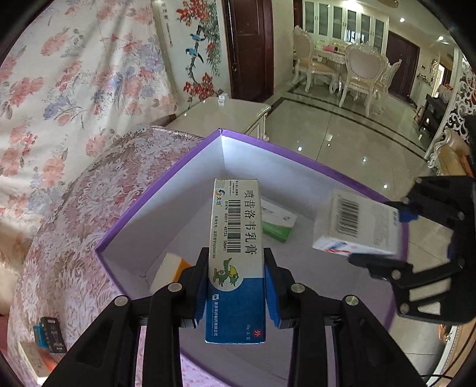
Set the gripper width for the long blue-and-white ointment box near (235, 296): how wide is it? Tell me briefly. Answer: Probably around 31 mm.
